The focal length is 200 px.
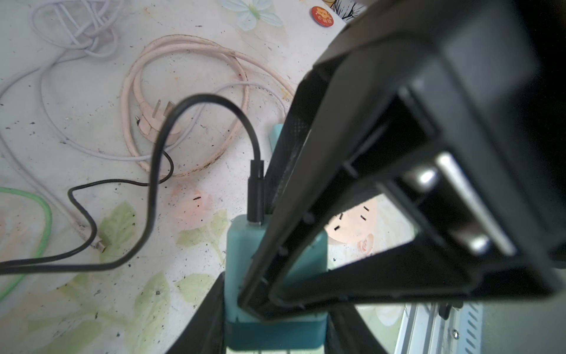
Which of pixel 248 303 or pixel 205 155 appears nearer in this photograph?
pixel 248 303

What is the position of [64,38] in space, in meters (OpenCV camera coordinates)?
(-0.234, -0.136, 0.219)

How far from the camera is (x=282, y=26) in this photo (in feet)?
1.135

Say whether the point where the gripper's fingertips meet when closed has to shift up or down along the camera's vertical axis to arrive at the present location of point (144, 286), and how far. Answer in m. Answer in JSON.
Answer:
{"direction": "down", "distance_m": 0.045}

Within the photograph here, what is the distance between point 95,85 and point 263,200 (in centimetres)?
24.8

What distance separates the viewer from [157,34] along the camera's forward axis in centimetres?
25.9

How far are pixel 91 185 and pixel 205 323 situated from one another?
193mm

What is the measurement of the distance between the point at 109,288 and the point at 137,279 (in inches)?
0.77

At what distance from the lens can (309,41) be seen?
14.08 inches

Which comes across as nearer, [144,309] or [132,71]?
[144,309]

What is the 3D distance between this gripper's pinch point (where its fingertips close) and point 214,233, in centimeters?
12.9

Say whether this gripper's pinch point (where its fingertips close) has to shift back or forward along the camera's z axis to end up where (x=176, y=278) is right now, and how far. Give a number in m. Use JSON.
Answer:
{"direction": "forward", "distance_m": 0.090}

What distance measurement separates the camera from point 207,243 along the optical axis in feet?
0.660

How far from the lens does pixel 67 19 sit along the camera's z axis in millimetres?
226

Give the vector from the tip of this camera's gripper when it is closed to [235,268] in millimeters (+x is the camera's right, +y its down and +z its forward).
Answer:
(-15, -17, -20)

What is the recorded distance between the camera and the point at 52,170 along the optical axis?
0.179m

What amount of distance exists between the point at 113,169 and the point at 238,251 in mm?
191

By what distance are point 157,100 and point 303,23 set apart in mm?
293

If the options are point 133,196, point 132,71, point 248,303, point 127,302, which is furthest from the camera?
point 132,71

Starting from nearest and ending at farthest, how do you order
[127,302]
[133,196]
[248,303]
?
1. [248,303]
2. [127,302]
3. [133,196]

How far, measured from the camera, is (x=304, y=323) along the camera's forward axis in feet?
0.242

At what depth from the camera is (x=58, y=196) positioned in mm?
175

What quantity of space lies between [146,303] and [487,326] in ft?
1.448

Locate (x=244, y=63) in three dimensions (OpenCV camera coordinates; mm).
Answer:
(-46, -147, 293)

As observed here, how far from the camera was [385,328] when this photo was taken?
0.773 ft

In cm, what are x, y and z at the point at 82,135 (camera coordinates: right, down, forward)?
(-19.0, -3.1, 19.5)

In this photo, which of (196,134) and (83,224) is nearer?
(83,224)
